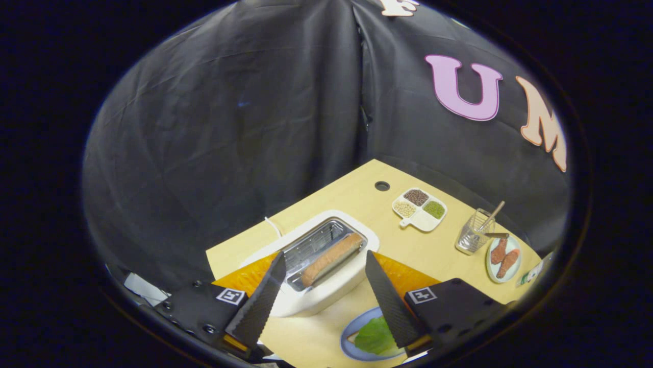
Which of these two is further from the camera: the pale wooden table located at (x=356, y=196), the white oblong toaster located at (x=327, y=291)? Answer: pale wooden table
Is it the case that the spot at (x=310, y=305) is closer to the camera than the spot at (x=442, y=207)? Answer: yes
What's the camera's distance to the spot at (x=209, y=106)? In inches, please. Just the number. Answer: 14.9
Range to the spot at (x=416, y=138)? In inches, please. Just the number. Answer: 26.4
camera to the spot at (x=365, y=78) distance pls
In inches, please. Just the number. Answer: 25.3
